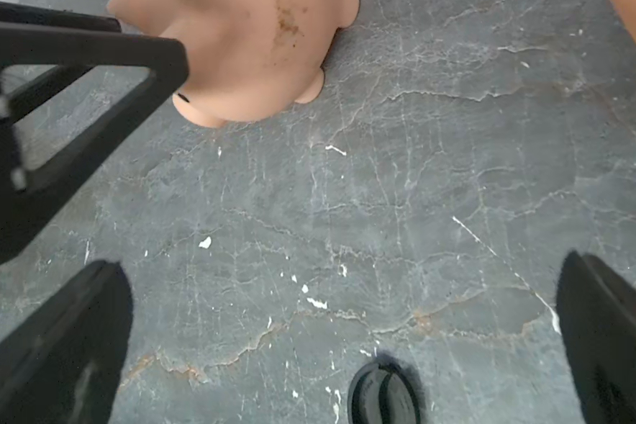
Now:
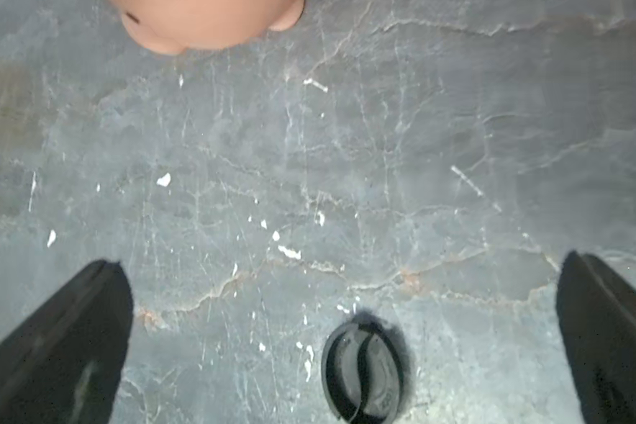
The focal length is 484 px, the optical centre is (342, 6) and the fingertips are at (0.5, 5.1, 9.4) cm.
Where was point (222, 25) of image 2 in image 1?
[255, 102]
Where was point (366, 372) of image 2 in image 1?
[387, 411]
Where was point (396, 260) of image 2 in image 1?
[409, 304]
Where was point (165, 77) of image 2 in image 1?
[205, 149]
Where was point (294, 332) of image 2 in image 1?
[323, 378]
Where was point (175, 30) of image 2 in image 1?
[217, 108]
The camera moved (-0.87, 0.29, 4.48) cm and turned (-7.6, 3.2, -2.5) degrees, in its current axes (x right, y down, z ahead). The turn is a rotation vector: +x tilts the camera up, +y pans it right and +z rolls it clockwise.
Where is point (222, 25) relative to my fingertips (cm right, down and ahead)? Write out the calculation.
Match in image 1: (255, 102)
Lens distortion: small
With the camera's turn undone = (255, 102) rotated by (7.6, -3.2, 2.5) degrees = (226, 33)
Shift in y = 33 - 25 = 8 px, too small to triangulate
Estimated depth ≈ 21.2 cm
Right of the camera = (x - centre x) * depth / focal length = (222 - 342) * 21.2 / 484 = -5.3 cm
Down from the camera = (y - centre y) * depth / focal length = (25 - 6) * 21.2 / 484 = 0.8 cm
Offset = (right, down, depth) - fingertips = (-5.3, 0.8, 21.2) - (0.5, 5.1, 9.4) = (-5.8, -4.3, 11.8) cm
Would closing now pinch that exact spot? no
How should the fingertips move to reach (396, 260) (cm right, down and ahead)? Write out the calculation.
Match in image 1: (409, 304)
Lens distortion: small, but non-square pixels can throw off triangulation
Estimated depth ≈ 20.1 cm
Right of the camera ≈ 2.2 cm
Down from the camera ≈ 9.8 cm
Offset = (right, down, depth) - fingertips = (2.2, 9.8, 20.1) - (0.5, 5.1, 9.4) = (1.7, 4.7, 10.7) cm
Would closing now pinch that exact spot? no
